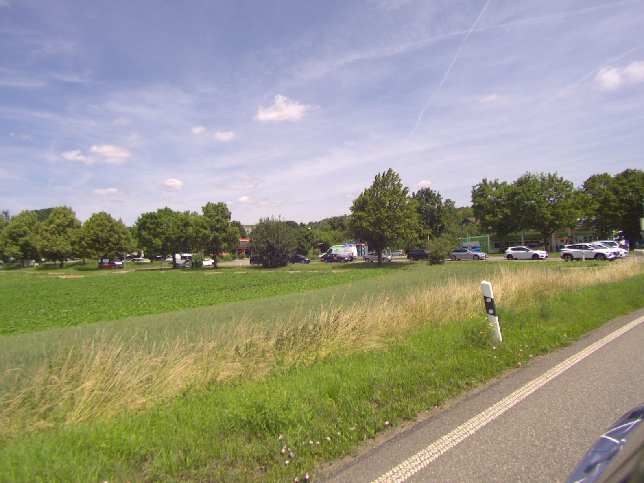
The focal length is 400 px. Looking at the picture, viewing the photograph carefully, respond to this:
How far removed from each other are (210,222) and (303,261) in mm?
16501

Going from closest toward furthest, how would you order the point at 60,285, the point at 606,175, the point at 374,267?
the point at 60,285, the point at 374,267, the point at 606,175

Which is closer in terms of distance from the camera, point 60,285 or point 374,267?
point 60,285

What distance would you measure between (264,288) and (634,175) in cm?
5960

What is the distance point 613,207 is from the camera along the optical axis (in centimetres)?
6203

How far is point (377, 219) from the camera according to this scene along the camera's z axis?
48.9 metres

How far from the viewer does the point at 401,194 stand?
162 ft

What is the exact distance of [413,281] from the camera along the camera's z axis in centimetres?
2602

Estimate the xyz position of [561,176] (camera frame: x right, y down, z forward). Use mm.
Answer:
(34411, -9009, 61230)

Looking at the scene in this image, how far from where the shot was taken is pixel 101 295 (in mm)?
26873

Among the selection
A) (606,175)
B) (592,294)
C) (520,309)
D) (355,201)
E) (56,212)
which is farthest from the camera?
(56,212)

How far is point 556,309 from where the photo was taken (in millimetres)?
8778

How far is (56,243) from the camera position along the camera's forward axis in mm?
69148

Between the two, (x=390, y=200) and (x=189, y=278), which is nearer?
(x=189, y=278)

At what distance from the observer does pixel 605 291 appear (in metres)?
10.9

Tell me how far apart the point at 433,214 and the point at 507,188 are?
11630 mm

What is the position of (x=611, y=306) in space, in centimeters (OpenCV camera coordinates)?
(636, 137, 949)

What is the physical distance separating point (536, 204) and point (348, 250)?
27.6 m

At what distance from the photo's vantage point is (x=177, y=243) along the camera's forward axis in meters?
61.1

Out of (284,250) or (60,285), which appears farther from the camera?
(284,250)

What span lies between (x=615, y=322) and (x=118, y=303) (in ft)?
70.9

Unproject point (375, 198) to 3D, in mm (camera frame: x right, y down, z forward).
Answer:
(6145, -4805, 47676)

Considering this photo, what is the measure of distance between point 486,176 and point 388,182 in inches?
1047
